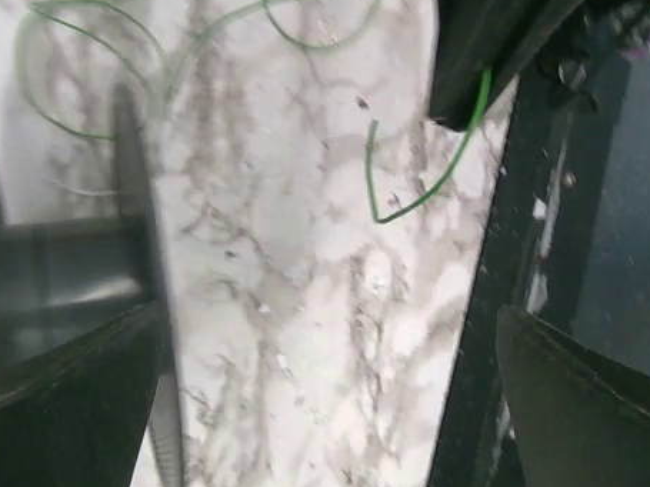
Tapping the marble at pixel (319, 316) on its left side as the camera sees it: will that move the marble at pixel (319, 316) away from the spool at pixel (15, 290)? yes
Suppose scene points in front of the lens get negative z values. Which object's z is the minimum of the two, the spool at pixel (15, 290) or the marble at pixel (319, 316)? the marble
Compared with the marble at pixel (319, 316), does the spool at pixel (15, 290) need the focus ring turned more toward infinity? no
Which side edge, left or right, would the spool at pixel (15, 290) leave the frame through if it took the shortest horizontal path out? left
